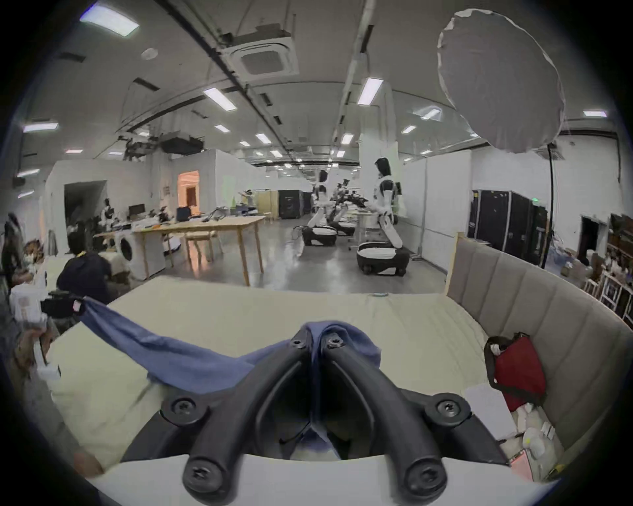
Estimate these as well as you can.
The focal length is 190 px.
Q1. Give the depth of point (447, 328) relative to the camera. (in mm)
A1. Approximately 627 mm

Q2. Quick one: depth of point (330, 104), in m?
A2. Approximately 5.746 m

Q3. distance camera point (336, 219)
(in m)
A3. Approximately 4.871 m

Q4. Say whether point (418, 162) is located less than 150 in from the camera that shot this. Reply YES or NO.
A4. YES

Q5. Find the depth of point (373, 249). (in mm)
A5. Approximately 2397 mm

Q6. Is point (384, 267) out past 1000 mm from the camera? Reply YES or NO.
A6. YES

